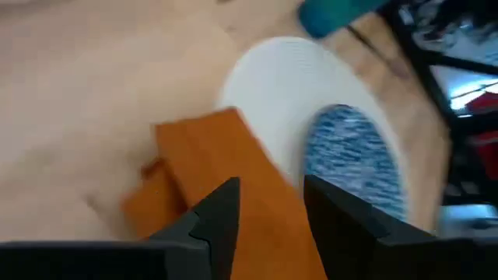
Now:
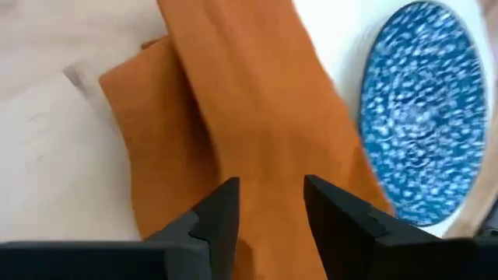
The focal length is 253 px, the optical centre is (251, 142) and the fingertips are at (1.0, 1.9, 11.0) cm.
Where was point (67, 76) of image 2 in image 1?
[83, 201]
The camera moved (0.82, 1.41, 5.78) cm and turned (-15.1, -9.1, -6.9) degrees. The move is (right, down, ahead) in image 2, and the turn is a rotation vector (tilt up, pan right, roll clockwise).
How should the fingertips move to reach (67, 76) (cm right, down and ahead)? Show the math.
In image 1: (83, 201)
Lens distortion: small
Corrected for the turn = (83, 201) rotated by (15.1, 9.1, 6.9) degrees = (136, 115)
Parallax in x = 136 - 67 = 69 px
Pixels from centre = 136 - 251 = -115 px
Depth = (focal length · move right - pixels from centre · move ahead) / parallax = (253 · 0.82 - (-115) · 5.78) / 69 = (207.46 - (-664.7)) / 69 = 872.16 / 69 = 12.6 cm
Right of the camera = (x - centre x) · depth / focal length = (67 - 251) · 12.6 / 253 = -9.2 cm
Down from the camera = (y - centre y) · depth / focal length = (76 - 142) · 12.6 / 253 = -3.3 cm
Offset = (right, down, depth) - fingertips = (-9.2, -3.3, 12.6) - (1.0, 1.9, 11.0) = (-10.2, -5.2, 1.6) cm
Is that point where the fingertips would close? no
